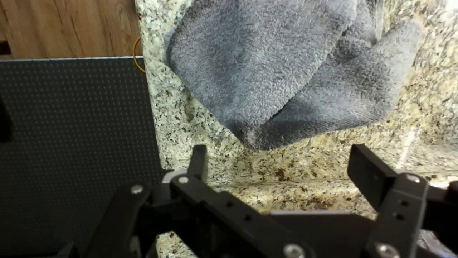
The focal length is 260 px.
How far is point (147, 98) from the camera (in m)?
1.287
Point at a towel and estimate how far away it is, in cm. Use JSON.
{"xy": [261, 64], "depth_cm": 23.4}
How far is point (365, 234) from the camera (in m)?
0.087
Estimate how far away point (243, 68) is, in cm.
24.3
